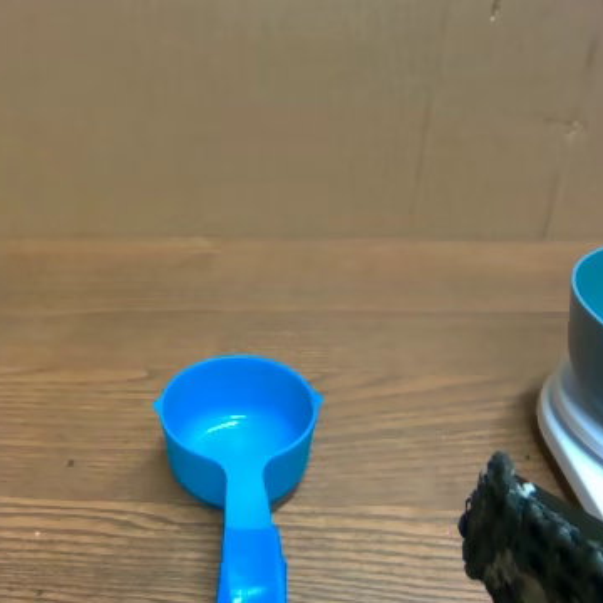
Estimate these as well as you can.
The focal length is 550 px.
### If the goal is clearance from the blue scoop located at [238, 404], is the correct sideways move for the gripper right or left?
left

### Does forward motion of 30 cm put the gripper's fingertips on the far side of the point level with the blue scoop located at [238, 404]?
yep

